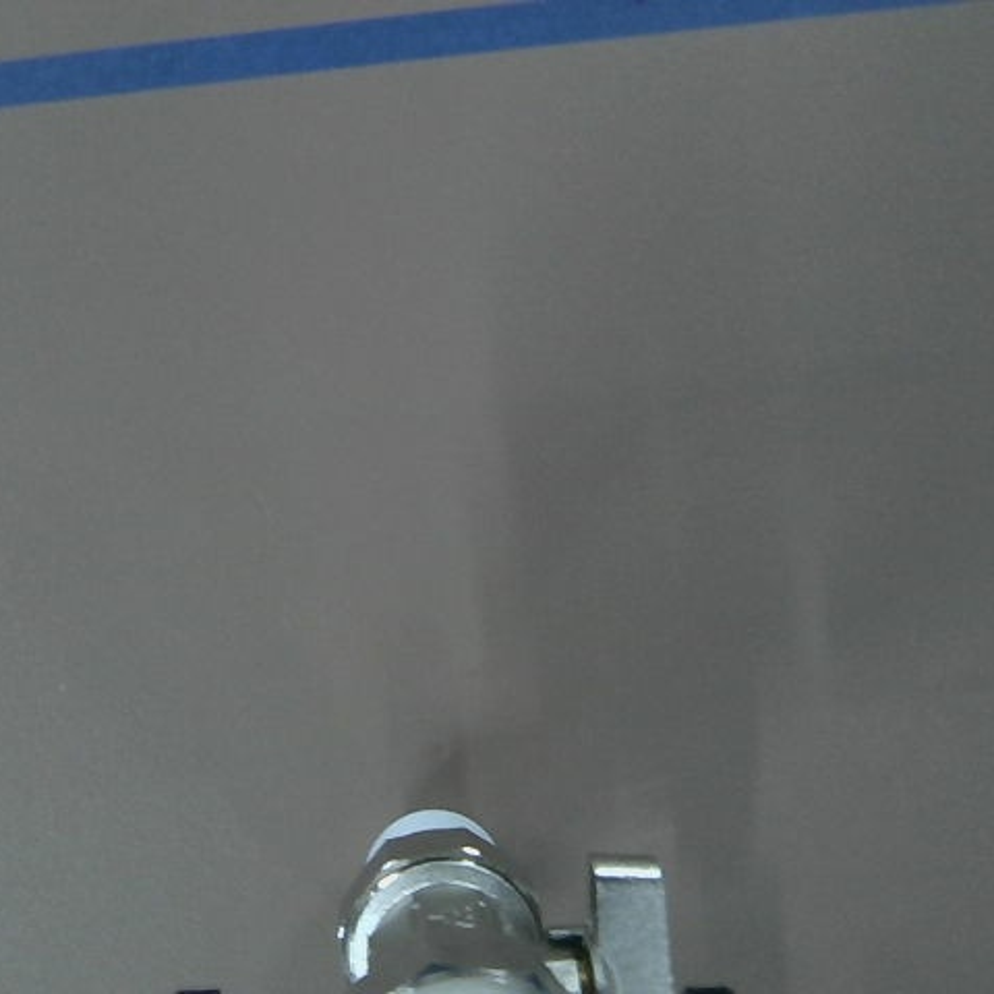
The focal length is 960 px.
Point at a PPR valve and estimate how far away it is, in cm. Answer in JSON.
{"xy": [440, 920], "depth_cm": 16.7}
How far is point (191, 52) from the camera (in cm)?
21.5
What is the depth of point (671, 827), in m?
0.23
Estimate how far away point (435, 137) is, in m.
0.22
